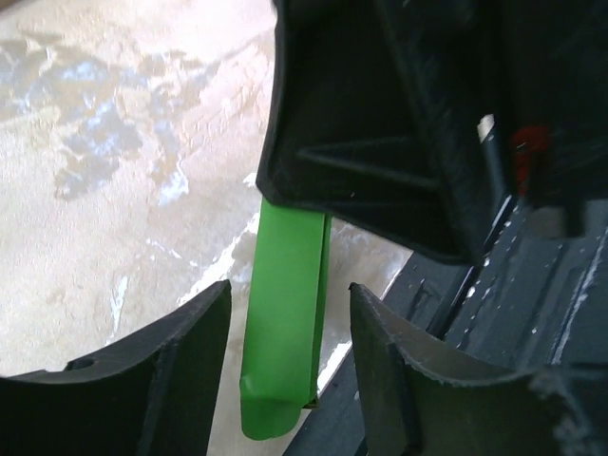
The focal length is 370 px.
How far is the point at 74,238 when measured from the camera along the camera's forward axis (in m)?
0.20

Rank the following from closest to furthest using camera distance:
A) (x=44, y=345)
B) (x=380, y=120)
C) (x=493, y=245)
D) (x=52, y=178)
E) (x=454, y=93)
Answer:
1. (x=454, y=93)
2. (x=380, y=120)
3. (x=44, y=345)
4. (x=52, y=178)
5. (x=493, y=245)

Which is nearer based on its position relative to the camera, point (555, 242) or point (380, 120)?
point (380, 120)

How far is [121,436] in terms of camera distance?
2.44 inches

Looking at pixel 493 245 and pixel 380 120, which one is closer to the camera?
pixel 380 120

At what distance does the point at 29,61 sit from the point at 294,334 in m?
0.25

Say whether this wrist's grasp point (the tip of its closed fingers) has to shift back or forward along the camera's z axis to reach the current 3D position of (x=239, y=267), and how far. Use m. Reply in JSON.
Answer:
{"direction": "forward", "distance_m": 0.064}

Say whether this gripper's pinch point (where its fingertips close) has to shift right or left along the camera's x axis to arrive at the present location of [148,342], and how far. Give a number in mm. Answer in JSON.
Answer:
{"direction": "left", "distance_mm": 30}

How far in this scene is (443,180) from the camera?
0.07 m

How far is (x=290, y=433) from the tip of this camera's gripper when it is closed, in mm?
91

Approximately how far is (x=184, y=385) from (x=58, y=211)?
165 millimetres

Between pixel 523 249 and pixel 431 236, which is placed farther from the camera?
pixel 523 249

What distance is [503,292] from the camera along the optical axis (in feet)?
0.75

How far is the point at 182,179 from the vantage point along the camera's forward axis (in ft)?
0.73

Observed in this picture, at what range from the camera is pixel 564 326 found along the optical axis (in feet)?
0.74

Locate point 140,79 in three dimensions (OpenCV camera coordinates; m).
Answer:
(-0.111, -0.100, 0.241)

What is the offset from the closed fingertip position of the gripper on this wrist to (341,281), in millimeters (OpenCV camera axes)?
(27, 5, 70)

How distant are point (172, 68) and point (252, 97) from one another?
5.7cm

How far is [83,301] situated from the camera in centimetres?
19.4

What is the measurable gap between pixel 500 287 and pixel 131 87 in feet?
0.88

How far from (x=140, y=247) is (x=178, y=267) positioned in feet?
0.08

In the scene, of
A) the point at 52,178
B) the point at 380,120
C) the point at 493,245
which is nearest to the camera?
the point at 380,120

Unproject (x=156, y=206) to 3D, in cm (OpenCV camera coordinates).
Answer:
(-9.0, -1.4, 21.6)

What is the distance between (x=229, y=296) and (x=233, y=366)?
0.221 ft

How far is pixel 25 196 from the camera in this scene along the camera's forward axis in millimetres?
206

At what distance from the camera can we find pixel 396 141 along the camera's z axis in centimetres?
8.3

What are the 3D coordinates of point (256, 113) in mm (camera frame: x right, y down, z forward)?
(-36, -78, 246)
